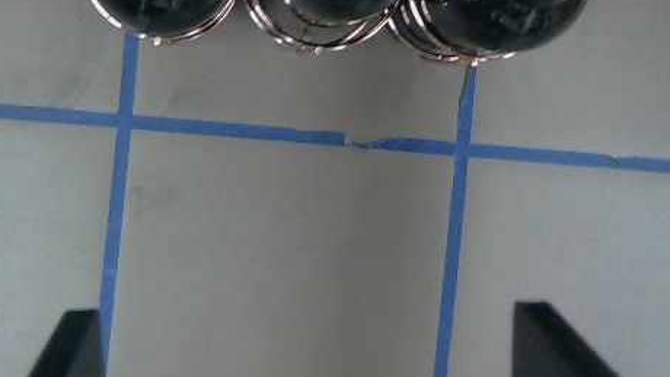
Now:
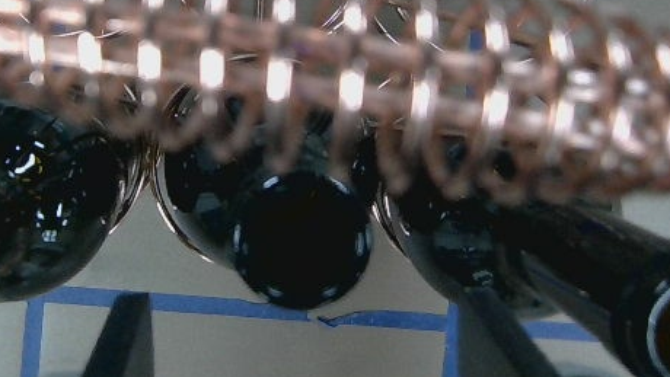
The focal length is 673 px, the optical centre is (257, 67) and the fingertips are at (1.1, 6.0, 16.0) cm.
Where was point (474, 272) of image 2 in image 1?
[492, 12]
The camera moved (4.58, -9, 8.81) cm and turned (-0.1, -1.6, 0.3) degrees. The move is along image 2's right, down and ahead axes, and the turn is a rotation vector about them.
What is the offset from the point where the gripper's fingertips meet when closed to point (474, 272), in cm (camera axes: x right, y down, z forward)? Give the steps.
Match in image 1: (492, 12)
Lens distortion: small
Without the rotation = (492, 12) rotated by (0.1, 1.6, -0.3) degrees = (513, 9)
Disparity in y = 9 - 272 = -263 px
Pixels from centre = 9 - 67 = -58 px
Depth = (focal length * move down - pixels from centre * move ahead) / disparity = (673 * (-9) - (-58) * 8.81) / (-263) = (-6057 - (-510.98)) / (-263) = -5546.02 / (-263) = 21.1 cm
Right of the camera = (x - centre x) * depth / focal length = (474 - 257) * 21.1 / 673 = 6.8 cm
Down from the camera = (y - centre y) * depth / focal length = (272 - 67) * 21.1 / 673 = 6.4 cm
Offset = (right, down, depth) - fingertips = (6.8, 6.4, 21.1) - (1.1, 6.0, 16.0) = (5.7, 0.4, 5.1) cm
Is that point where the fingertips would close? no
